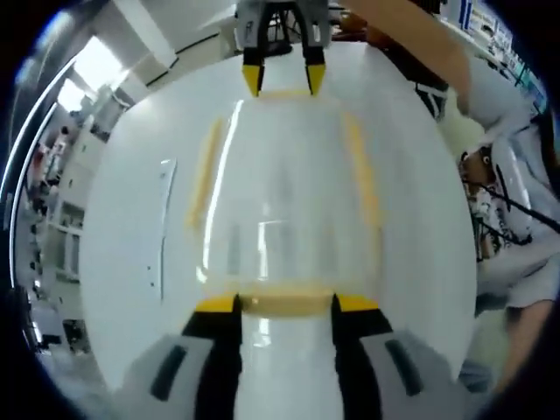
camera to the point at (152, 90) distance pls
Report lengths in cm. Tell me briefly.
I'd estimate 232.6 centimetres.
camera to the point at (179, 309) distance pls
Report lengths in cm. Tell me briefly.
I'd estimate 25.1 centimetres.
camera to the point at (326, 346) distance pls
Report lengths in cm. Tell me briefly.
I'd estimate 19.8 centimetres.
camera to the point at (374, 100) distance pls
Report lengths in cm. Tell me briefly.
I'd estimate 30.2 centimetres.
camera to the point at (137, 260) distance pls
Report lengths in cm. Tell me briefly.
I'd estimate 29.9 centimetres.
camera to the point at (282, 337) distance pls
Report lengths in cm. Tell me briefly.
I'd estimate 21.4 centimetres.
